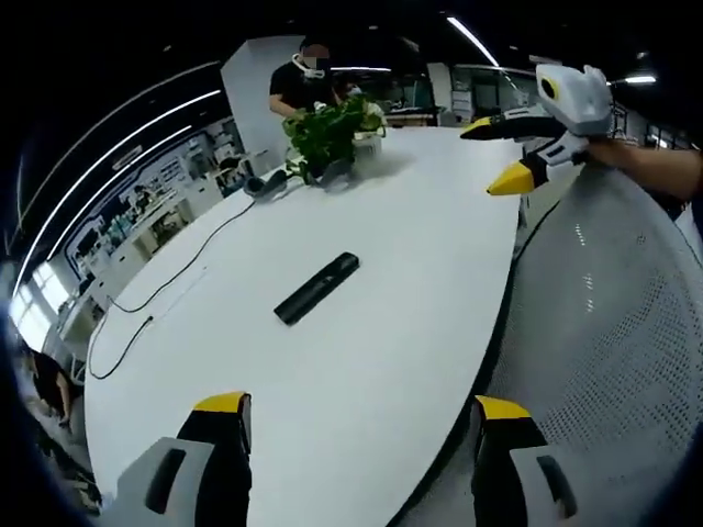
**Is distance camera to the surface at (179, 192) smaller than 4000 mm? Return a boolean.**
True

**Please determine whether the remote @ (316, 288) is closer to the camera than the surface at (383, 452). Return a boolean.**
False

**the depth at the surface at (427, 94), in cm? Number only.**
125.1

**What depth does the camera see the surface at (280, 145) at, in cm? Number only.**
247.6

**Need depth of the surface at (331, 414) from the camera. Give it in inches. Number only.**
8.2

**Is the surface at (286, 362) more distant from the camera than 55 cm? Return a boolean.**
False

